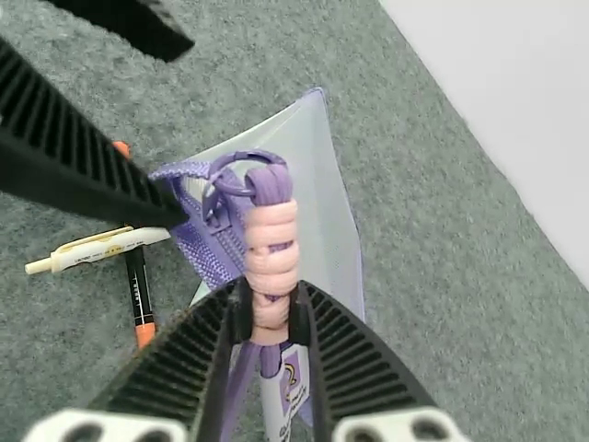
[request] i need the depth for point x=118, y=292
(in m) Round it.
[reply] 0.24
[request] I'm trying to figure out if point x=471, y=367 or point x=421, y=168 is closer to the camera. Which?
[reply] point x=471, y=367
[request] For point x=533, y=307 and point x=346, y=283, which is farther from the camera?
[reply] point x=533, y=307
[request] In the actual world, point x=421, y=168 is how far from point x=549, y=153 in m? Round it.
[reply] 0.15
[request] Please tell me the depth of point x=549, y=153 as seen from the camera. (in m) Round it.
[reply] 0.45
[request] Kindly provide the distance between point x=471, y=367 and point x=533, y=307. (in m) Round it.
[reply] 0.13
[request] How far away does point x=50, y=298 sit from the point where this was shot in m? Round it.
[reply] 0.22
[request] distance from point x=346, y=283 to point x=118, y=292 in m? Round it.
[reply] 0.16
